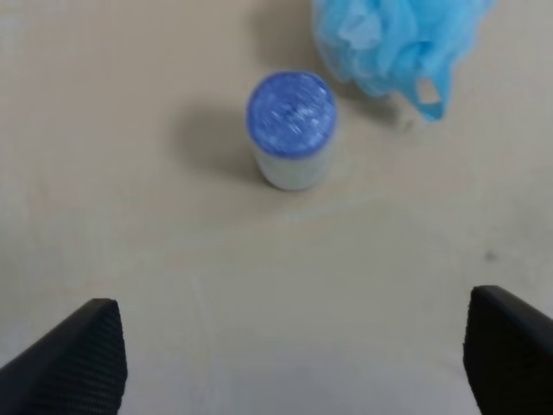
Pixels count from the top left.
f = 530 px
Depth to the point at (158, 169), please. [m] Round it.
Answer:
0.47 metres
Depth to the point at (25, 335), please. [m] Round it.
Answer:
0.45 metres
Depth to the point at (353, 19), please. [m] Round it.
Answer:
0.39 metres
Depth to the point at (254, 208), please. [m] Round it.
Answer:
0.46 metres
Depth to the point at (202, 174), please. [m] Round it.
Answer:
0.47 metres
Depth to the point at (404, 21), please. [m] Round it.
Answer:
0.38 metres
